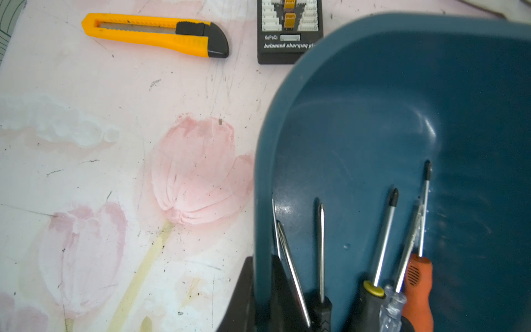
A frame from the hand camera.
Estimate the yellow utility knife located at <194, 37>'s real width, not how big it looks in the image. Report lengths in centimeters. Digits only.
2.8

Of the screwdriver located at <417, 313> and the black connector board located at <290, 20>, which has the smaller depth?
screwdriver

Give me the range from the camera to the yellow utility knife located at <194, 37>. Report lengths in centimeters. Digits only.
19.2

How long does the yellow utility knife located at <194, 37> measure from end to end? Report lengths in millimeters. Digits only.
160

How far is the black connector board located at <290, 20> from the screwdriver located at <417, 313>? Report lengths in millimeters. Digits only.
271

